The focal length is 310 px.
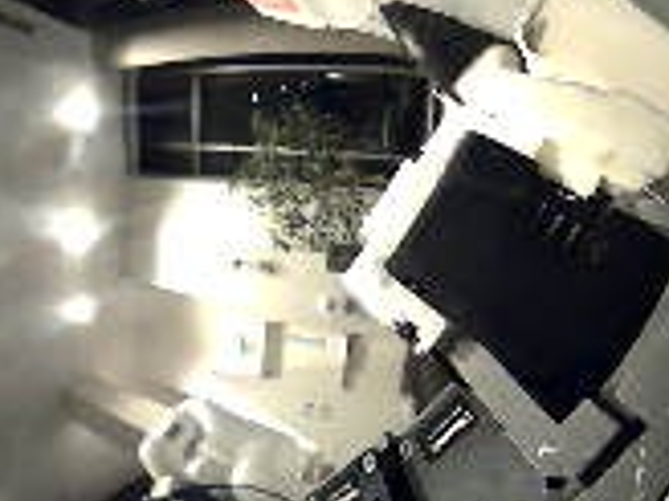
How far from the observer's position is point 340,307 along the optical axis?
3735mm

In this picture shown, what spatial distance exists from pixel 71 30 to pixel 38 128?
1224mm

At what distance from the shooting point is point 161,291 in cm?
414.5

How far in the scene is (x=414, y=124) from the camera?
3556 millimetres

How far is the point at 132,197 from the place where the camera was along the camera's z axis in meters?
3.855

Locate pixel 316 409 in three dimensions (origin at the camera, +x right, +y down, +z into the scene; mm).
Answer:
(-219, 2198, 4122)

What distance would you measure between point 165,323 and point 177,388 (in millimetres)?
1071

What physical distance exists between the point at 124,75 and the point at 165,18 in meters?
1.395

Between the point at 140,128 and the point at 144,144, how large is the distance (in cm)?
26.0

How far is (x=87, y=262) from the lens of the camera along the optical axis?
3355mm

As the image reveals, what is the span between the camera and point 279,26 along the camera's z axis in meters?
2.367

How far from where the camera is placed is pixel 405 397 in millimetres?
4173

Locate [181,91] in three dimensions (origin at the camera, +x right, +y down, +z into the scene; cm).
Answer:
(-211.6, -216.3, 365.3)

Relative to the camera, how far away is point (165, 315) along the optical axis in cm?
419.9

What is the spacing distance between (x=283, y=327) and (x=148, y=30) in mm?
3936

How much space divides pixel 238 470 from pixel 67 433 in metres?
4.727

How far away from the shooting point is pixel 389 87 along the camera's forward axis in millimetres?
3567

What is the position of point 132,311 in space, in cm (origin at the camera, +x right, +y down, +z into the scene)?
(-302.6, 103.0, 420.8)
